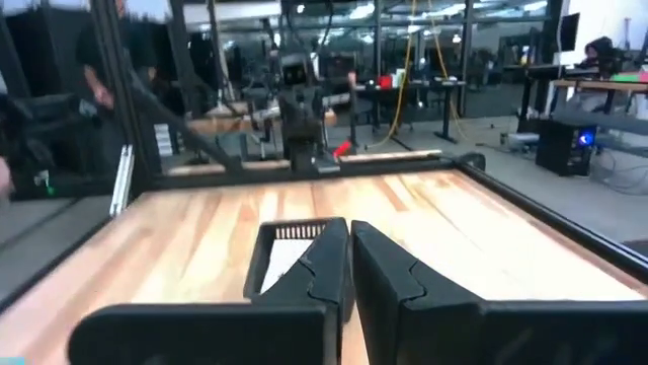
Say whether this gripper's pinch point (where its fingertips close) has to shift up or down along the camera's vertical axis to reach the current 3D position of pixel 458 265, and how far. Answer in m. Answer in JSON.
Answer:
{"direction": "down", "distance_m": 0.091}

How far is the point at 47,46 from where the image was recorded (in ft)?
9.507

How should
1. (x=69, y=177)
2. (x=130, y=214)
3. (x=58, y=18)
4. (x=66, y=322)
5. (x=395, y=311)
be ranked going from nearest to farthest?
(x=395, y=311) → (x=66, y=322) → (x=130, y=214) → (x=69, y=177) → (x=58, y=18)

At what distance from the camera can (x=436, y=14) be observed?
411.0 cm

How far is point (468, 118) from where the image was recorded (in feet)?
14.876

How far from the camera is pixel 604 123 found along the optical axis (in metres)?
2.837

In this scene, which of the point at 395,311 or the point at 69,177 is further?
the point at 69,177

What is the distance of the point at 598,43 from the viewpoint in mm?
3230

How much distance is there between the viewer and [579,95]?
3279 mm

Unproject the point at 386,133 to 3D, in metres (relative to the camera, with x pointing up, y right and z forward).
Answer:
(0.591, 0.817, 4.254)

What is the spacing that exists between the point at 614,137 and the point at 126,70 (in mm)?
3817

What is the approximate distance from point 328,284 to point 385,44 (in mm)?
4454

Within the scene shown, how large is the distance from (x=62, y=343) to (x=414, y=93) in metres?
4.427

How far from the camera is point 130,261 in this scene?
0.464 m

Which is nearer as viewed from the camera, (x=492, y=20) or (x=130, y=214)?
(x=130, y=214)

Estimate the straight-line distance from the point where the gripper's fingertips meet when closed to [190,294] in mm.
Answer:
347

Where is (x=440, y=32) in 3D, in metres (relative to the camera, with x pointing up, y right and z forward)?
(1.851, 1.498, 4.156)

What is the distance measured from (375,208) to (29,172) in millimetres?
742

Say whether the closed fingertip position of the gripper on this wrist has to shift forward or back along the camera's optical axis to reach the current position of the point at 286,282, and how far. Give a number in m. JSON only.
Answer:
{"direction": "back", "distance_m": 0.043}

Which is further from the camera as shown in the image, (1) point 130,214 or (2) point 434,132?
(2) point 434,132

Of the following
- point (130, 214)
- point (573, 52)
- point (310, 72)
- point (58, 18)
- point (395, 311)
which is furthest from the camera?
point (573, 52)

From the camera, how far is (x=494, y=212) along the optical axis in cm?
55.7

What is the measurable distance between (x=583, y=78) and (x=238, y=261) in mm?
3854

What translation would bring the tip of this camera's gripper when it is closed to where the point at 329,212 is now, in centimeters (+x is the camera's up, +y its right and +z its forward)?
(-4.0, 0.2, 48.1)

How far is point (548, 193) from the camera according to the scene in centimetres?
266.3

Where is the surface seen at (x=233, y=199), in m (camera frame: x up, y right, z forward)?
(-0.041, -0.183, 0.677)

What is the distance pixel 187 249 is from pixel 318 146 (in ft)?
1.267
